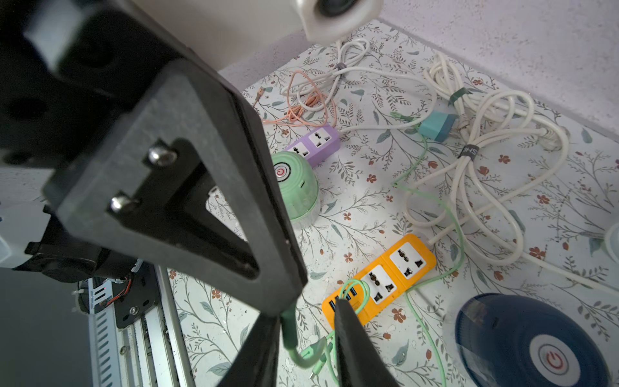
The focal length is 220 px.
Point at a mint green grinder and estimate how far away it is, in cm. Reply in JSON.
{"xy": [297, 180], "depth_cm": 27.9}
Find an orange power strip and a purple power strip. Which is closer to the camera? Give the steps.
Orange power strip: at (407, 261), depth ≈ 28.8 cm
Purple power strip: at (317, 145), depth ≈ 40.2 cm
Compare the depths: 28.8 < 40.2
Closer to the camera: orange power strip
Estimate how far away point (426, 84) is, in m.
0.458
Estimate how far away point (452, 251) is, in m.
0.311
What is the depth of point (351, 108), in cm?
46.9
